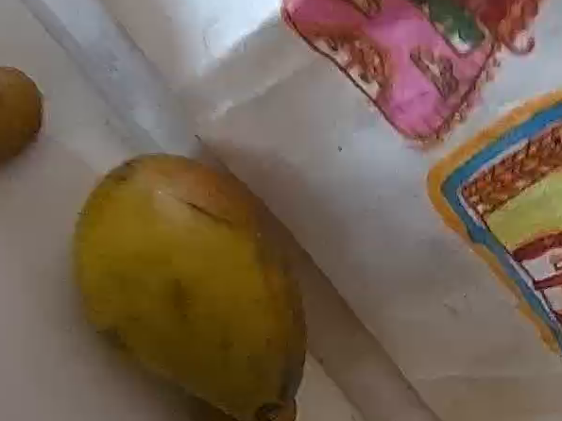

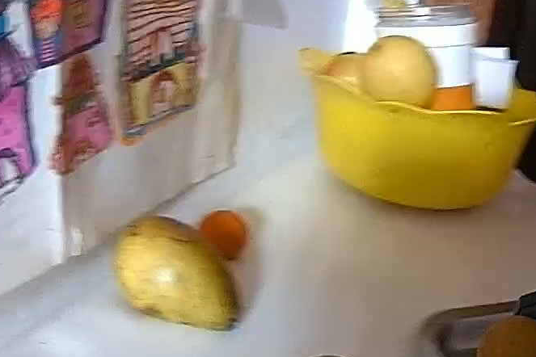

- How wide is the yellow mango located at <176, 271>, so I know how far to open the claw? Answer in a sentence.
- The yellow mango located at <176, 271> is approximately 6.3cm in width.
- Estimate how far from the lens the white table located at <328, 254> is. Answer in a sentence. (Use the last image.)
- The white table located at <328, 254> sits 40.0cm from the camera.
